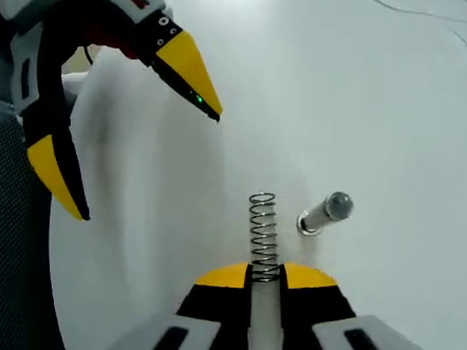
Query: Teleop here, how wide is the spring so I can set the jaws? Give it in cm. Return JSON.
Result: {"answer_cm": 1.5}
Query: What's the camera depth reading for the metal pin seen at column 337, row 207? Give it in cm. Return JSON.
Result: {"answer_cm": 8.0}
